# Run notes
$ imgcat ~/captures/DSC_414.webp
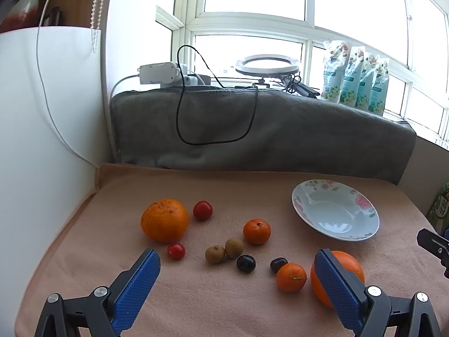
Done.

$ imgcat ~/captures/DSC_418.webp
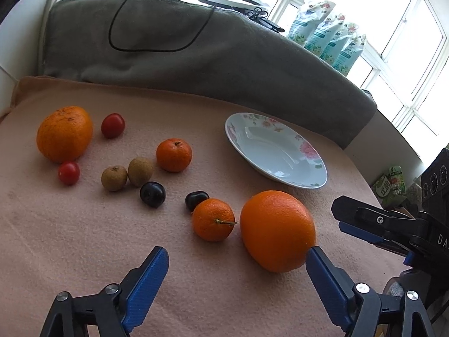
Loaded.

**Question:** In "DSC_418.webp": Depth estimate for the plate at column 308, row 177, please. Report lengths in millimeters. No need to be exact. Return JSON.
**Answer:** {"result_mm": 285}

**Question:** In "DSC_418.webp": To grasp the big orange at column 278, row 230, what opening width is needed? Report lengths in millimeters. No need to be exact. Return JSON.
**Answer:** {"result_mm": 63}

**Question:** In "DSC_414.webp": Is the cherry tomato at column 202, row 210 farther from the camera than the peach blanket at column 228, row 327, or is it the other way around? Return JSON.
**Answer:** {"result": "cherry tomato"}

